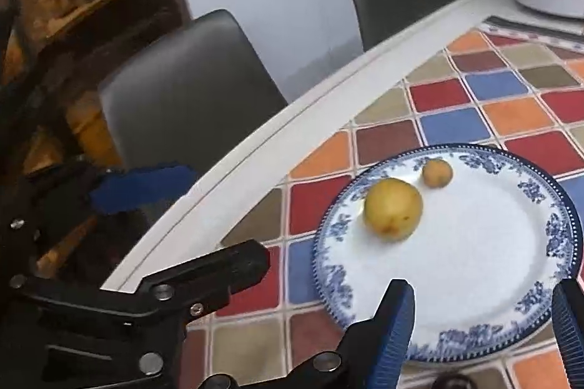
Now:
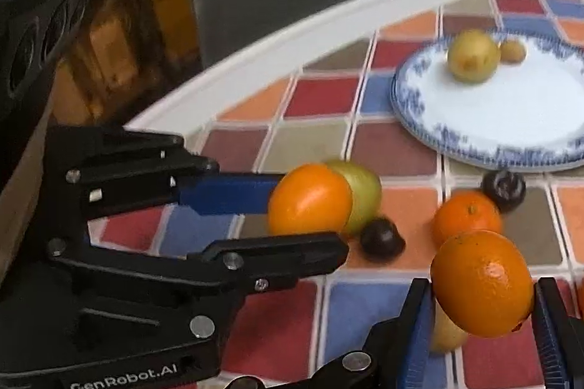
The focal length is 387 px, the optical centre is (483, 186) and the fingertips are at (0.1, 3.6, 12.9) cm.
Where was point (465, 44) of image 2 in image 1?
[380, 201]
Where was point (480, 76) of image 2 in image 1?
[403, 233]
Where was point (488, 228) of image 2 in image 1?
out of view
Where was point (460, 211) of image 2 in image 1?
out of view
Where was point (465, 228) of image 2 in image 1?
out of view
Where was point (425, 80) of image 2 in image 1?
[347, 247]
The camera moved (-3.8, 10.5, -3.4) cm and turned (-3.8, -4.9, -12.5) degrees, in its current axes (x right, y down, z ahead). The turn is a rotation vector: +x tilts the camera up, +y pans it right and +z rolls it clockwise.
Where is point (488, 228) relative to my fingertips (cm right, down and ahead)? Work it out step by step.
In image 1: out of view, so can't triangulate
Depth ≈ 21.8 cm
Right of the camera = (x − centre x) × depth / focal length = (488 − 483) × 21.8 / 387 = 0.3 cm
Down from the camera = (y − centre y) × depth / focal length = (228 − 186) × 21.8 / 387 = 2.4 cm
Offset = (right, down, depth) − fingertips = (0.3, 2.4, 21.8) − (0.1, 3.6, 12.9) = (0.2, -1.2, 8.9) cm
Would closing now pinch that exact spot? no
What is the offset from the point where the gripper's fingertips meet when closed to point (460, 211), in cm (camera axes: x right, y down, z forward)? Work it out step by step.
In image 1: out of view, so can't triangulate
Depth ≈ 21.9 cm
Right of the camera = (x − centre x) × depth / focal length = (460 − 483) × 21.9 / 387 = -1.3 cm
Down from the camera = (y − centre y) × depth / focal length = (211 − 186) × 21.9 / 387 = 1.4 cm
Offset = (right, down, depth) − fingertips = (-1.3, 1.4, 21.9) − (0.1, 3.6, 12.9) = (-1.4, -2.2, 9.0) cm
Would closing now pinch that exact spot? no
